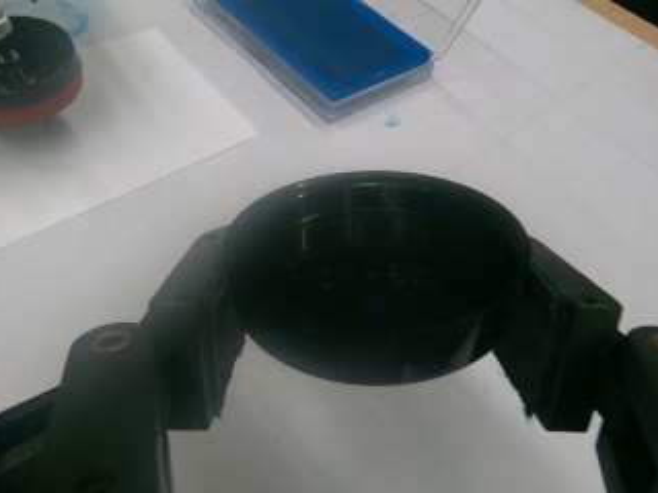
In terms of distance from the camera, does pixel (558,315) exceed pixel (375,395)?
Options: Yes | No
-> No
How far away from the viewer does pixel (597,185) sit?
Options: 15.1 inches | 22.7 inches | 10.0 inches
-> 10.0 inches
In this picture, how far from the camera is pixel (547,376)?
Options: 13.2 inches | 3.1 inches | 6.4 inches
-> 3.1 inches
What distance separates pixel (646,169) from the camera?
Options: 5.8 inches | 10.7 inches
-> 10.7 inches
Can you tell how far pixel (307,389) is from the camera?
Options: 4.1 inches | 14.9 inches | 9.7 inches | 6.3 inches
-> 6.3 inches
